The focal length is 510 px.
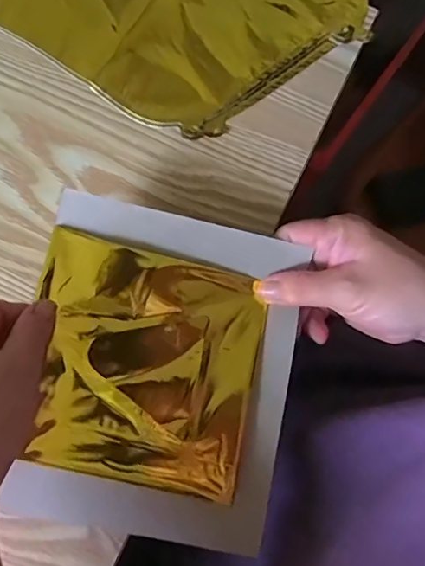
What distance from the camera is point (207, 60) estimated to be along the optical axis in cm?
40.4

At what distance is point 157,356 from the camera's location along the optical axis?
0.314 metres

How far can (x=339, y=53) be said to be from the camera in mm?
418

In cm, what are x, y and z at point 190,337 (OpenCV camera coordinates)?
(-1.4, 3.4, 32.1)

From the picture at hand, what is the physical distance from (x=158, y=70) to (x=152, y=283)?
182 millimetres

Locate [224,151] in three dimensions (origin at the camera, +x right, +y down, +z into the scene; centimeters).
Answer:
(0.8, -9.9, 38.4)

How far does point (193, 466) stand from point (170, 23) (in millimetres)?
335

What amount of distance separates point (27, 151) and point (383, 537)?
0.326 m

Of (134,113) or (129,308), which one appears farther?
(134,113)

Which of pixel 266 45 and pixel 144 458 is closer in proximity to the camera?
pixel 144 458

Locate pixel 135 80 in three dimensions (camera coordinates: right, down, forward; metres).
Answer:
(-0.060, -0.158, 0.388)

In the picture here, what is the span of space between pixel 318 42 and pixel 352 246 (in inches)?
7.63

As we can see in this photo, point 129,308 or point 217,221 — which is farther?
point 217,221

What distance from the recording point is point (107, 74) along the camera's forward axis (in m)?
0.388

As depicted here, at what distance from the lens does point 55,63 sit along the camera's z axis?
0.389 metres

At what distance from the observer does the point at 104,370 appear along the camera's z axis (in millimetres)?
301

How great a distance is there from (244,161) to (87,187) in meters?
0.118

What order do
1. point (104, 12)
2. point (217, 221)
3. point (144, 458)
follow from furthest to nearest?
point (104, 12), point (217, 221), point (144, 458)

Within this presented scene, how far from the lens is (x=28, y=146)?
368mm

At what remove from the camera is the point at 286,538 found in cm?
32.9

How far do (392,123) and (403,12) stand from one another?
0.639 feet

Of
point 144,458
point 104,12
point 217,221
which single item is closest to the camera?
point 144,458

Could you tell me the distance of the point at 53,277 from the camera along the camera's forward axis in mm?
305
